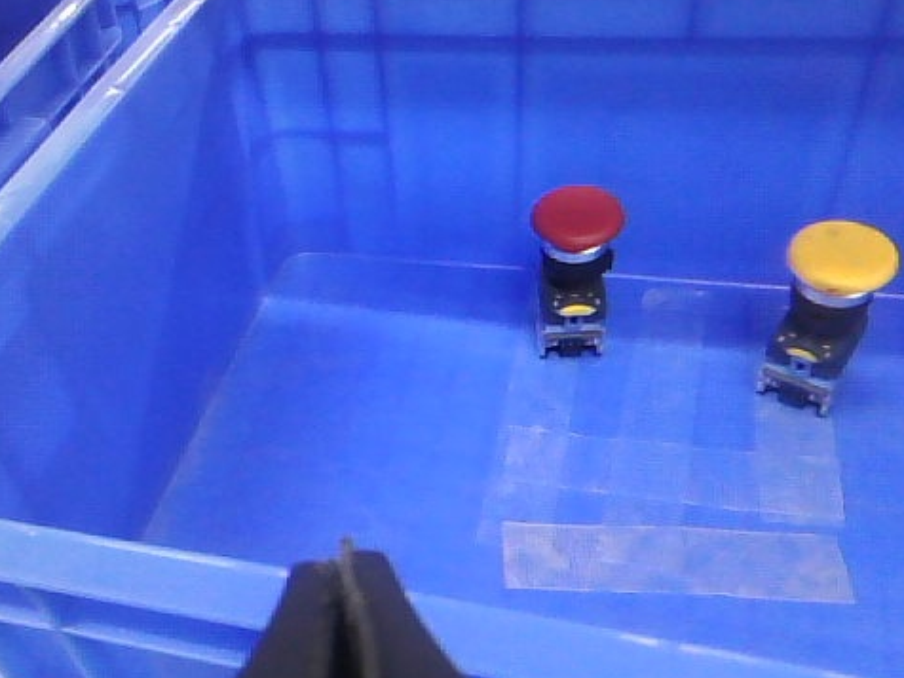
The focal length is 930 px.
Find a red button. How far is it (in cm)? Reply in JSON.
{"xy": [578, 217], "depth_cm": 40.3}
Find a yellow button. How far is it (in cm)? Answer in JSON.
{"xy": [844, 257], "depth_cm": 36.0}
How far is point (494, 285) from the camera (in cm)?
49.2
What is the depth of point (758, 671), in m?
0.17
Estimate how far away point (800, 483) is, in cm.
38.5
